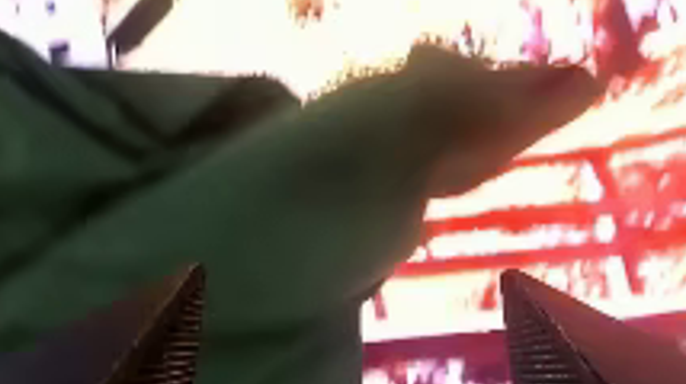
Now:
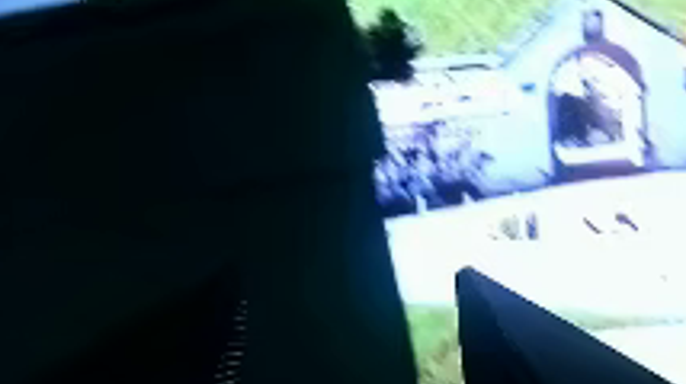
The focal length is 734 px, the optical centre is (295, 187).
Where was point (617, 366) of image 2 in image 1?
on the gripper
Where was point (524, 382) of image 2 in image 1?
on the gripper
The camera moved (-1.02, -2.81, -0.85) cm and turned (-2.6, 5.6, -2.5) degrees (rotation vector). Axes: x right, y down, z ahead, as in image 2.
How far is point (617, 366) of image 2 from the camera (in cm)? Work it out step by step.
In image 1: it moves with the camera, so can't triangulate
Depth: about 11.9 cm
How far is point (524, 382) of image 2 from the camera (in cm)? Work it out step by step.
In image 1: it moves with the camera, so can't triangulate
Depth: about 13.7 cm
